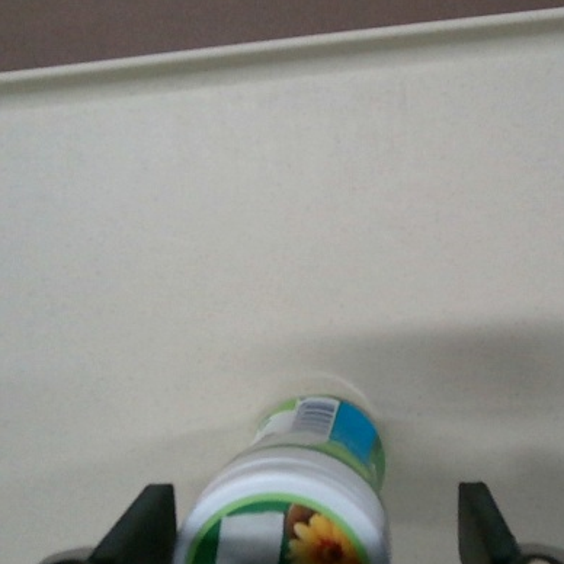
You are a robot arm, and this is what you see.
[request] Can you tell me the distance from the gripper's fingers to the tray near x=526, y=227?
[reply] 123 mm.
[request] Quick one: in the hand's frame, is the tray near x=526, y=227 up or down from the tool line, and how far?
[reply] 74 mm up.
